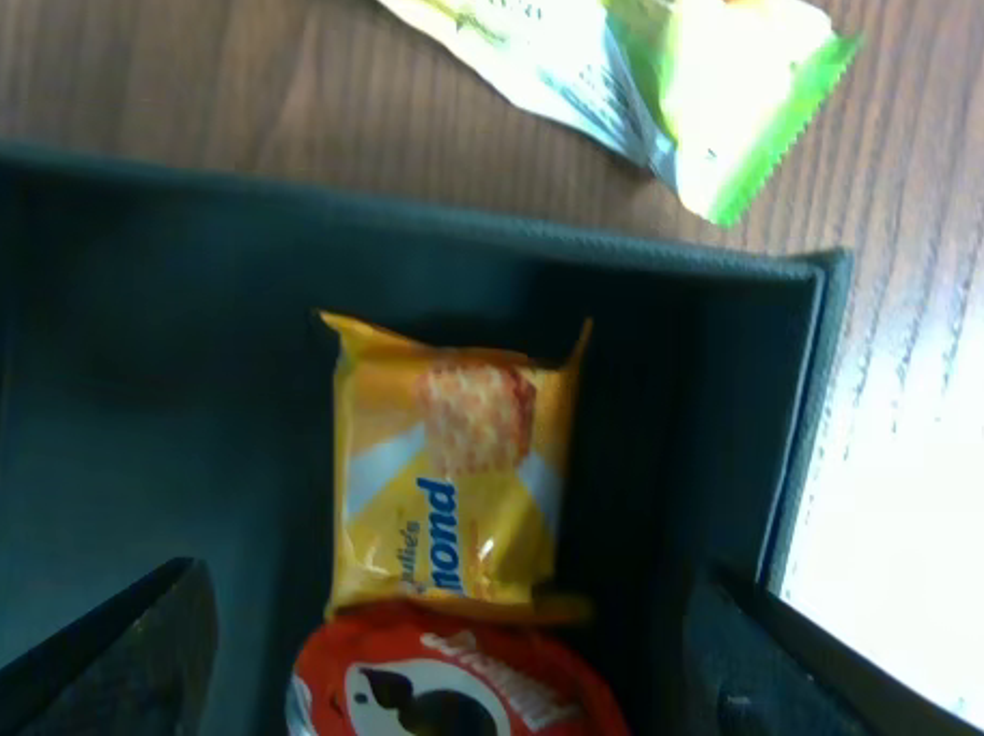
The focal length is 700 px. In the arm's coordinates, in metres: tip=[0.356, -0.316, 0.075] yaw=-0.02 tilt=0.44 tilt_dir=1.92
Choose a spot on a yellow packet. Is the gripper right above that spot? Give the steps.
Yellow packet: pixel (453, 414)
Spot straight below the gripper: (484, 496)
Gap right in the image ≈ -0.007 m
Gap up in the image ≈ 0.018 m
Image right, in the arm's axes = (cos(yaw), sin(yaw)) = (cos(-0.02), sin(-0.02)) = (1.000, -0.020)
Image up, in the arm's axes = (-sin(yaw), cos(yaw)) = (0.020, 1.000)
Move = gap right × image right + gap up × image up = -0.007 × (1.000, -0.020) + 0.018 × (0.020, 1.000) = (-0.007, 0.018) m
Goal = tip + move = (0.356, -0.316) + (-0.007, 0.018) = (0.349, -0.298) m
Distance to move = √((-0.007)² + 0.018²) = 0.019 m
Lined up (within 0.02 m)? 0.019 < 0.02, so yes
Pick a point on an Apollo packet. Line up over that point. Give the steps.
Apollo packet: pixel (664, 54)
Spot straight below the gripper: (484, 496)
Gap right in the image ≈ 0.034 m
Gap up in the image ≈ 0.091 m
Image right, in the arm's axes = (cos(yaw), sin(yaw)) = (cos(-0.02), sin(-0.02)) = (1.000, -0.020)
Image up, in the arm's axes = (-sin(yaw), cos(yaw)) = (0.020, 1.000)
Move = gap right × image right + gap up × image up = 0.034 × (1.000, -0.020) + 0.091 × (0.020, 1.000) = (0.036, 0.090) m
Goal = tip + move = (0.356, -0.316) + (0.036, 0.090) = (0.392, -0.226) m
Distance to move = √(0.036² + 0.090²) = 0.097 m
Lined up before moving (within 0.02 m)? 0.097 ≥ 0.02, so no
